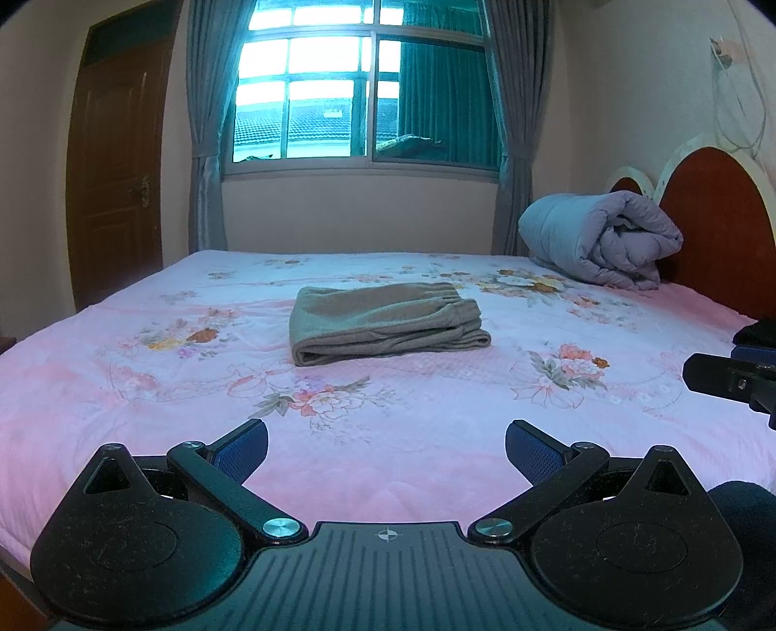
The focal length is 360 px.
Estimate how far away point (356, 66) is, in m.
1.690
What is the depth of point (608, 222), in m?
1.002
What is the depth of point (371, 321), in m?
0.553
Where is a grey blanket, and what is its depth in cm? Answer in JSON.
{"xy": [351, 331], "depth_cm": 48.3}
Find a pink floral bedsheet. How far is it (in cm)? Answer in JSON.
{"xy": [184, 356], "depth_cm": 48.5}
